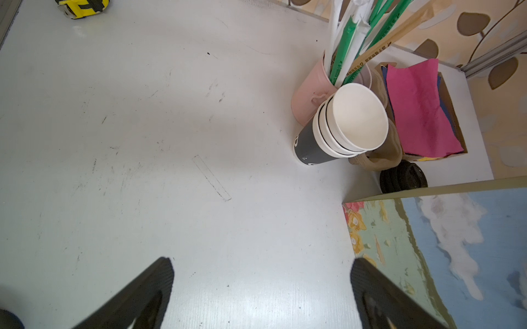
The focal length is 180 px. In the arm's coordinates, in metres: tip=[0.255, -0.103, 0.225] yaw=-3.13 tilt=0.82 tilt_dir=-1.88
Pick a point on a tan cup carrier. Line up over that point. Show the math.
Tan cup carrier: at (381, 158)
Where the gripper would land: (219, 239)
Gap right in the image ≈ 0.305 m
Gap up in the image ≈ 0.138 m
Image right, in the arm's axes = (cos(yaw), sin(yaw)) = (cos(-3.13), sin(-3.13)) = (-1.000, -0.012)
Image up, in the arm's axes = (-sin(yaw), cos(yaw)) = (0.012, -1.000)
Move = gap right × image right + gap up × image up = 0.305 × (-1.000, -0.012) + 0.138 × (0.012, -1.000) = (-0.303, -0.142) m
New position = tip + move = (0.255, -0.103) + (-0.303, -0.142) = (-0.048, -0.245) m
Distance to move = √((-0.303)² + (-0.142)²) = 0.335 m
Already lined up (within 0.02 m)? 0.335 ≥ 0.02, so no
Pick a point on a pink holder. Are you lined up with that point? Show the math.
Pink holder: at (309, 96)
Where the gripper would land: (219, 239)
Gap right in the image ≈ 0.133 m
Gap up in the image ≈ 0.220 m
Image right, in the arm's axes = (cos(yaw), sin(yaw)) = (cos(-3.13), sin(-3.13)) = (-1.000, -0.012)
Image up, in the arm's axes = (-sin(yaw), cos(yaw)) = (0.012, -1.000)
Move = gap right × image right + gap up × image up = 0.133 × (-1.000, -0.012) + 0.220 × (0.012, -1.000) = (-0.130, -0.222) m
New position = tip + move = (0.255, -0.103) + (-0.130, -0.222) = (0.125, -0.325) m
Distance to move = √((-0.130)² + (-0.222)²) = 0.257 m
Lined up (within 0.02 m)? 0.257 ≥ 0.02, so no
